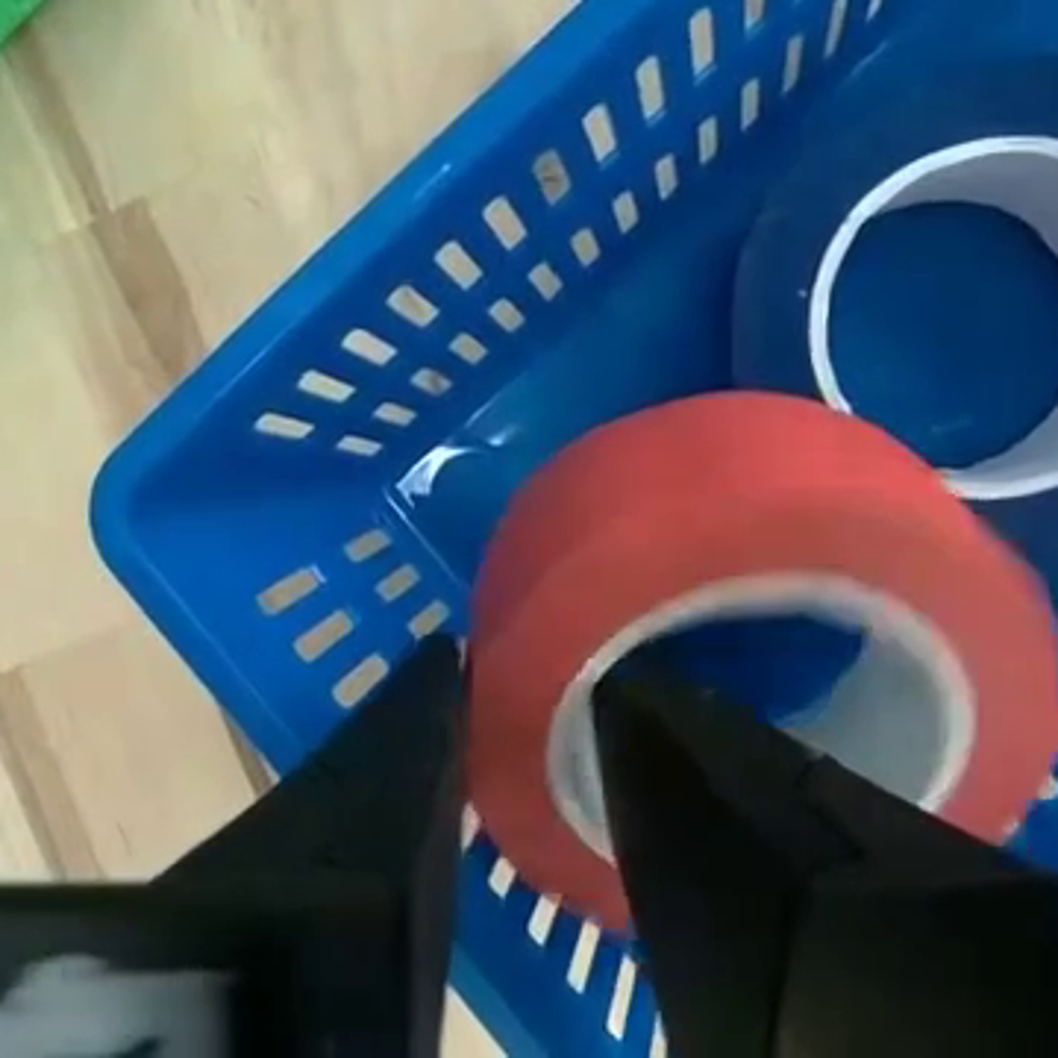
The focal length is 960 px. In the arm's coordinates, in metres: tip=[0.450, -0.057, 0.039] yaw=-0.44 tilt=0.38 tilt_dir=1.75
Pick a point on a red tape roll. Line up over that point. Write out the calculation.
Red tape roll: at (733, 504)
Where the gripper would land: (551, 690)
Error right in the picture ≈ 0.018 m
Error up in the picture ≈ 0.022 m
Picture right, in the arm's axes = (cos(yaw), sin(yaw)) = (cos(-0.44), sin(-0.44)) = (0.905, -0.426)
Picture up, in the arm's axes = (-sin(yaw), cos(yaw)) = (0.426, 0.905)
Move = error right × picture right + error up × picture up = 0.018 × (0.905, -0.426) + 0.022 × (0.426, 0.905) = (0.026, 0.012) m
Target = tip + move = (0.450, -0.057) + (0.026, 0.012) = (0.476, -0.045) m
Distance to move = √(0.026² + 0.012²) = 0.029 m
Lined up already (within 0.02 m)? 0.029 ≥ 0.02, so no
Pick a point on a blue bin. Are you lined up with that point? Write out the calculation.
Blue bin: at (451, 380)
Where the gripper would land: (551, 690)
Error right in the picture ≈ -0.018 m
Error up in the picture ≈ 0.038 m
Picture right, in the arm's axes = (cos(yaw), sin(yaw)) = (cos(-0.44), sin(-0.44)) = (0.905, -0.426)
Picture up, in the arm's axes = (-sin(yaw), cos(yaw)) = (0.426, 0.905)
Move = error right × picture right + error up × picture up = -0.018 × (0.905, -0.426) + 0.038 × (0.426, 0.905) = (0.000, 0.042) m
Target = tip + move = (0.450, -0.057) + (0.000, 0.042) = (0.450, -0.015) m
Distance to move = √(0.000² + 0.042²) = 0.042 m
Lined up (within 0.02 m)? 0.042 ≥ 0.02, so no
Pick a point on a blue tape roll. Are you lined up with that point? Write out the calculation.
Blue tape roll: at (1053, 136)
Where the gripper would land: (551, 690)
Error right in the picture ≈ 0.059 m
Error up in the picture ≈ 0.067 m
Picture right, in the arm's axes = (cos(yaw), sin(yaw)) = (cos(-0.44), sin(-0.44)) = (0.905, -0.426)
Picture up, in the arm's axes = (-sin(yaw), cos(yaw)) = (0.426, 0.905)
Move = error right × picture right + error up × picture up = 0.059 × (0.905, -0.426) + 0.067 × (0.426, 0.905) = (0.082, 0.036) m
Target = tip + move = (0.450, -0.057) + (0.082, 0.036) = (0.532, -0.021) m
Distance to move = √(0.082² + 0.036²) = 0.090 m
Lined up (within 0.02 m)? 0.090 ≥ 0.02, so no
